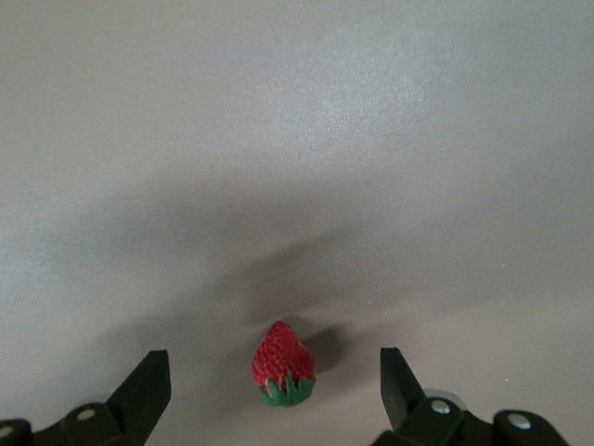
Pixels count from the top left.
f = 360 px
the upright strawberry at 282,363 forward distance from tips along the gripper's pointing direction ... 0.5 inches
